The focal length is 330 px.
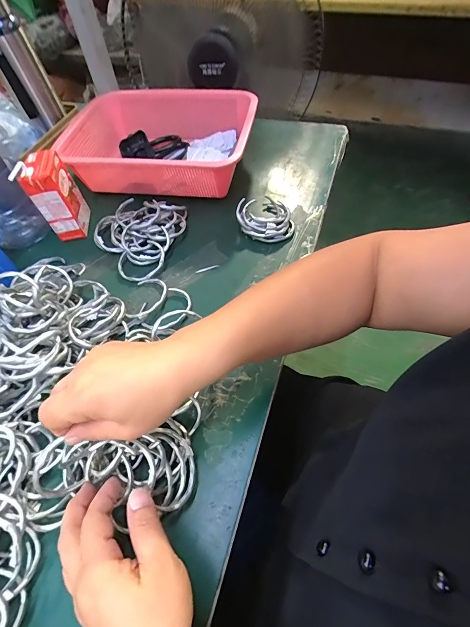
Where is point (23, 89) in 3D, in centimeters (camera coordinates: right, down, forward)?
(-35.2, -37.4, 55.2)

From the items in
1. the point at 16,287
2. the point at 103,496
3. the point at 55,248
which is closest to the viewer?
the point at 103,496

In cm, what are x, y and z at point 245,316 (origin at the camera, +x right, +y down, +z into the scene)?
(0.9, 0.3, 26.8)

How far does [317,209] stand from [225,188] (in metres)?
0.143

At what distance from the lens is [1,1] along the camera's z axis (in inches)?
19.06

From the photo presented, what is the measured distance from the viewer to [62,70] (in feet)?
5.230

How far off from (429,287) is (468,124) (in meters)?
1.968

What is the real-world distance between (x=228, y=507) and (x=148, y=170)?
437 mm

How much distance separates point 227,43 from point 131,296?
49.1cm

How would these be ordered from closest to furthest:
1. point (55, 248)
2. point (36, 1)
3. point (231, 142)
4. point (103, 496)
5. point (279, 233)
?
1. point (103, 496)
2. point (279, 233)
3. point (55, 248)
4. point (231, 142)
5. point (36, 1)

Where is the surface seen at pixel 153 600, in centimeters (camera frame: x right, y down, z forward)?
(-5.0, 17.4, 20.1)

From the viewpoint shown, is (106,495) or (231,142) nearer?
(106,495)

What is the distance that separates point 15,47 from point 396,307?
0.674 meters

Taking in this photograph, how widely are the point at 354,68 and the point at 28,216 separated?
1606mm

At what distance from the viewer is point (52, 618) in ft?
0.876

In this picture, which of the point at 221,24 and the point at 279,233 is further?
the point at 221,24

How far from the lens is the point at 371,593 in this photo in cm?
18.2

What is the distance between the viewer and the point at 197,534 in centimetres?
28.2

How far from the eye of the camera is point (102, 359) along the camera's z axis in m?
0.236

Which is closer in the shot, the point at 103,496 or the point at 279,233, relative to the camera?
the point at 103,496

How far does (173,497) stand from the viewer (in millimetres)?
298

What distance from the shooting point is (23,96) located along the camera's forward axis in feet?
1.808

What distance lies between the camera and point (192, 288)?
430mm
